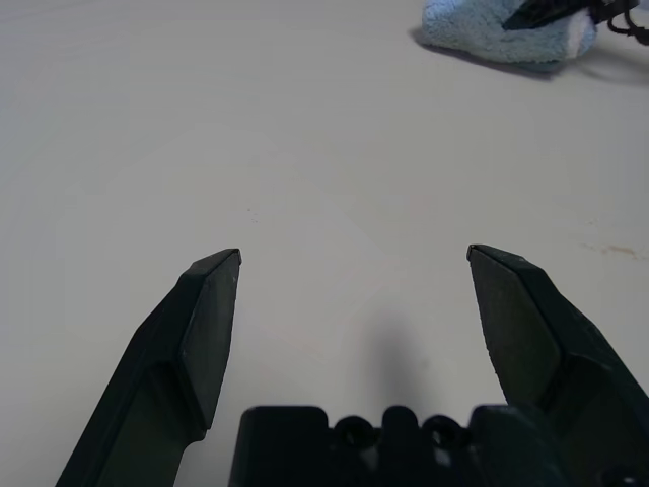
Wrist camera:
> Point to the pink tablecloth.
Not in frame.
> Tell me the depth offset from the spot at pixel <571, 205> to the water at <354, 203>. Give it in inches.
Not in the image.
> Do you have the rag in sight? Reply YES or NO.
YES.
